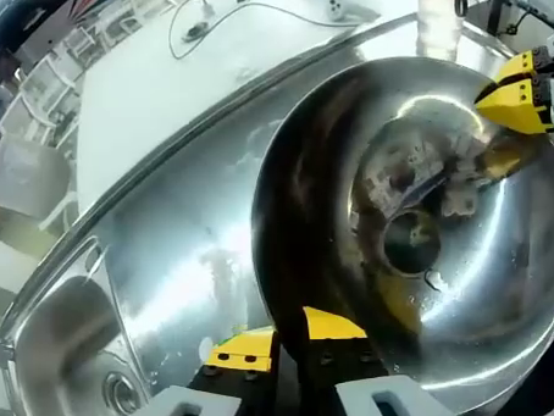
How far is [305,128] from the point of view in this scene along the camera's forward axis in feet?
0.427

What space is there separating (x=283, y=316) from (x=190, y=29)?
2.537 ft

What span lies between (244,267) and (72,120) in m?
3.435

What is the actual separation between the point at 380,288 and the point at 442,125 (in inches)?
4.16

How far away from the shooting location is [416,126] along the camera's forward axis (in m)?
0.132

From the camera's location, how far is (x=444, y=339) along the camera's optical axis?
0.382ft

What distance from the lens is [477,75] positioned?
4.36 inches

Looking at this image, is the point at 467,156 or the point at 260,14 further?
the point at 260,14

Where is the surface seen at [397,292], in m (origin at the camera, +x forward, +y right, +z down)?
(0.135, 0.071, 0.050)

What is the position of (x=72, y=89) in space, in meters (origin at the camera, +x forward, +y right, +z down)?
(1.875, -2.163, -1.259)

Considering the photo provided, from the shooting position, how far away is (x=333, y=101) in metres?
0.130

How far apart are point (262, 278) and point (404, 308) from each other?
89 millimetres

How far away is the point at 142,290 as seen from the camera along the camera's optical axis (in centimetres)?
22.8

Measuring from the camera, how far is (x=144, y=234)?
0.847 feet

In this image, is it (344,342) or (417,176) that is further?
(417,176)

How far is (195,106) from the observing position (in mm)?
411

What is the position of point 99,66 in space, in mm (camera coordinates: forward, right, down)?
(839, -809, -648)

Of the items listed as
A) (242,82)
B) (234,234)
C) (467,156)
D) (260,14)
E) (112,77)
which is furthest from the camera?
(112,77)

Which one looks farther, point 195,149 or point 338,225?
point 195,149

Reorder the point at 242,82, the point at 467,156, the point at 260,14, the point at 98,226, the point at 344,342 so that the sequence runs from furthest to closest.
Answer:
the point at 260,14 → the point at 242,82 → the point at 98,226 → the point at 467,156 → the point at 344,342

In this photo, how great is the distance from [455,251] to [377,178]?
0.242 feet

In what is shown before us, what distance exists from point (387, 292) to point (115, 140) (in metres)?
0.542

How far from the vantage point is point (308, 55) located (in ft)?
1.017
